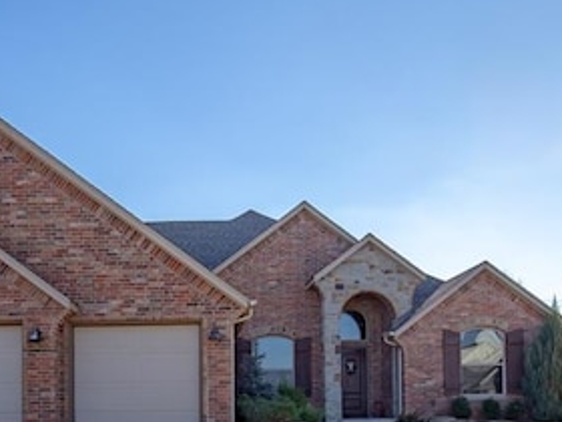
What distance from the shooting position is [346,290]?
67.8ft

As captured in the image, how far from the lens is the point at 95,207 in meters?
14.0

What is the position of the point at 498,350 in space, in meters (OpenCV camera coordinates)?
(5.86, 3.91, 20.48)

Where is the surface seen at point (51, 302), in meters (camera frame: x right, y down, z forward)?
(-4.34, 1.71, 12.70)

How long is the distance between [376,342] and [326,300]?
226 centimetres

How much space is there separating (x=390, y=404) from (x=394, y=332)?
2.50 m

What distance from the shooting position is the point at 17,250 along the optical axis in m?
13.6

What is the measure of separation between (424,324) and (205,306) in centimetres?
832

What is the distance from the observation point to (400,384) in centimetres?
2014

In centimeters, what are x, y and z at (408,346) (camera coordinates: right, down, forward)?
(339, 373, 1979)

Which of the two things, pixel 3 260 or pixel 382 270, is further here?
pixel 382 270

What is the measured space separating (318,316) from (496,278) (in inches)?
190

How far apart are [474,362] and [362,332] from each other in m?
3.24

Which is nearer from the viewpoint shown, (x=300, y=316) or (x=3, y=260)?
(x=3, y=260)

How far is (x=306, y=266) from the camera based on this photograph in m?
21.3

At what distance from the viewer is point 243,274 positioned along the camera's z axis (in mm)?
20876

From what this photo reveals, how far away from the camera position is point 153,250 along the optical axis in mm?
13885

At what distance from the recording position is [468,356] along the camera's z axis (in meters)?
20.3

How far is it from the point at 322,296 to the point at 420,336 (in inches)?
113

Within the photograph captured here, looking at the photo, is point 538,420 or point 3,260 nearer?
point 3,260

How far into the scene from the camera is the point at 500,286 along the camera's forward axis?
20412 millimetres
